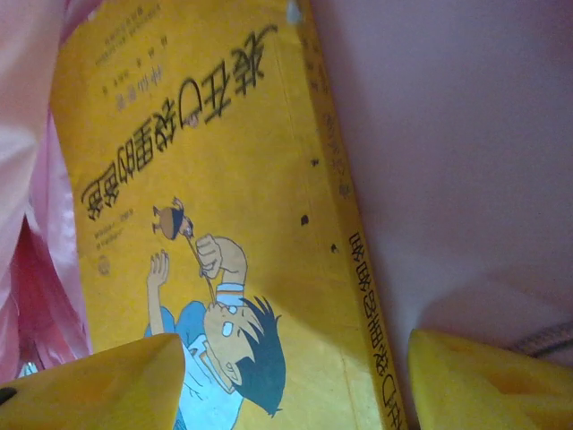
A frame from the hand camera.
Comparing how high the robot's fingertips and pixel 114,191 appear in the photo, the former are lower.
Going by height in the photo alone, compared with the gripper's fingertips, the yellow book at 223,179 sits higher.
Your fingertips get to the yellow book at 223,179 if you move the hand 2 cm left, 3 cm up and 4 cm forward.
